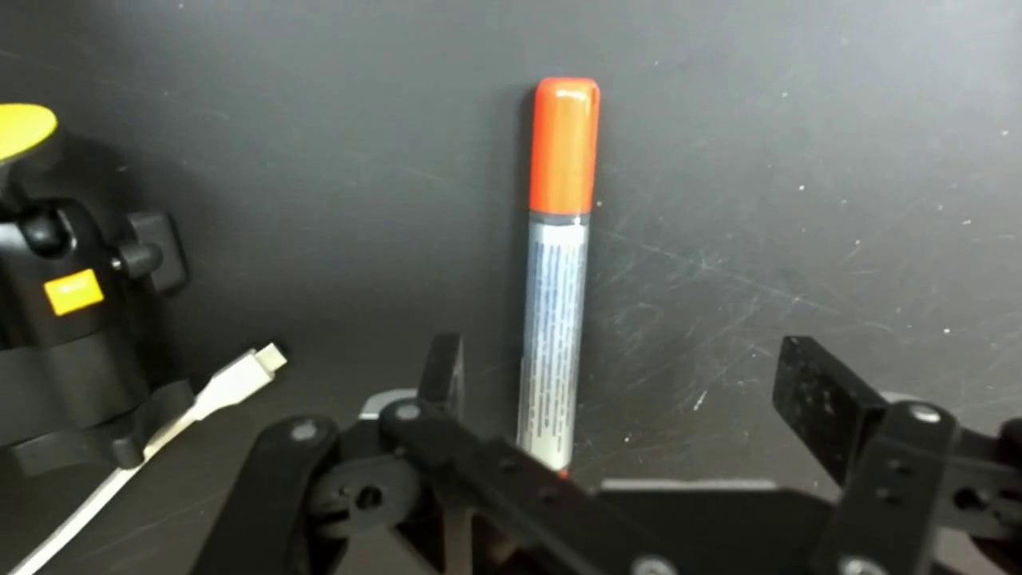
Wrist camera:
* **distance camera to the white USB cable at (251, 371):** 18.4 centimetres
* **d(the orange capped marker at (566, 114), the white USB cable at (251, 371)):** 12.4 centimetres
